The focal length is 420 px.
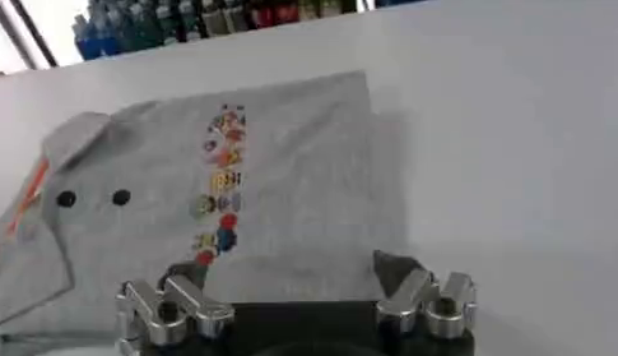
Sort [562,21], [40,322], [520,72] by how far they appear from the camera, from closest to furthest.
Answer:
[40,322], [520,72], [562,21]

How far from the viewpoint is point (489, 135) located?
32.6 cm

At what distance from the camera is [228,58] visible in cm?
48.0

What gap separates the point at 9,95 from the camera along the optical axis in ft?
1.667

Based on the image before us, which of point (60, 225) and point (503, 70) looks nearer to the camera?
point (60, 225)

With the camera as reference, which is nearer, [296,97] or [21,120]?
[296,97]

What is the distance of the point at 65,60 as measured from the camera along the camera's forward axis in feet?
6.688

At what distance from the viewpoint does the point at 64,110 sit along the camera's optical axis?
45.9 centimetres

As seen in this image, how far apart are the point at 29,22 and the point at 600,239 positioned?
4.710 ft

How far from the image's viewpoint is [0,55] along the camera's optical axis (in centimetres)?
203.2

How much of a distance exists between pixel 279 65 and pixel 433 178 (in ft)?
0.731

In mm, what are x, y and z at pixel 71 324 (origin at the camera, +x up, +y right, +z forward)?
(-92, -149, 255)

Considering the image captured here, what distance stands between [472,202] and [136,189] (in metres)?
0.255

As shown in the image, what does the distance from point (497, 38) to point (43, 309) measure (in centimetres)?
44.8

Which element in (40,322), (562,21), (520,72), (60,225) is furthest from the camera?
(562,21)

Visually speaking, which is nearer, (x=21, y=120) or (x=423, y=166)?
(x=423, y=166)

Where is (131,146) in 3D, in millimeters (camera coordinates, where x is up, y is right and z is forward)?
(29, -163, 376)

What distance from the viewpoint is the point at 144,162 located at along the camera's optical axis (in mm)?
362

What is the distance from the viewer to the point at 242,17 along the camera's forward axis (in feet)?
4.133

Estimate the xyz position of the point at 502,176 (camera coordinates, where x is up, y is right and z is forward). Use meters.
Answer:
(0.001, 0.131, 0.295)

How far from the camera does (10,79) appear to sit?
54.2 centimetres

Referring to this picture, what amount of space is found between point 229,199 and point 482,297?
0.181m

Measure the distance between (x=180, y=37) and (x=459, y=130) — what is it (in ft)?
3.866
